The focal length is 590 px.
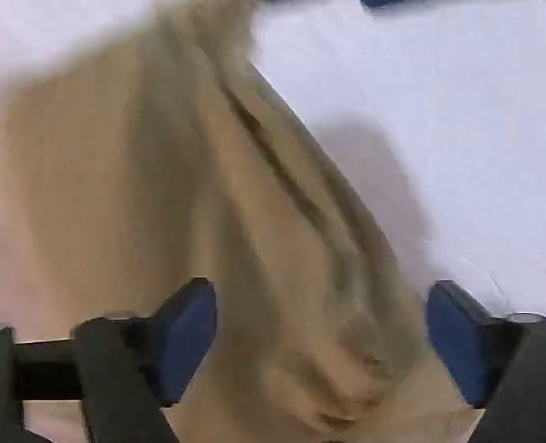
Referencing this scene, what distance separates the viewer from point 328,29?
368mm

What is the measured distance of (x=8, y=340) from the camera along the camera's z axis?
0.307 feet

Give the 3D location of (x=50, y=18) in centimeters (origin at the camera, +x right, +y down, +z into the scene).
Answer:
(-13.0, -11.1, 30.8)

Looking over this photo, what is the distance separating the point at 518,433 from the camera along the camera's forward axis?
0.068m

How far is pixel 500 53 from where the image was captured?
41.5 centimetres

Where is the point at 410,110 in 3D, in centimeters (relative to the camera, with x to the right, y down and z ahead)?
(8.5, -6.8, 35.8)

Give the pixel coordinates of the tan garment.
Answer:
[192, 171]

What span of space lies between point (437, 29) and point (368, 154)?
0.454ft

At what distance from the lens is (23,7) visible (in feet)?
1.001

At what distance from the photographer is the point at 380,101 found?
35.4 centimetres

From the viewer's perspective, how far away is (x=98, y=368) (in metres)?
0.089

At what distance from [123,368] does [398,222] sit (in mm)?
252

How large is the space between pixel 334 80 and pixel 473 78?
112 mm

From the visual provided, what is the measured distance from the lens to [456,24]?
0.414 m
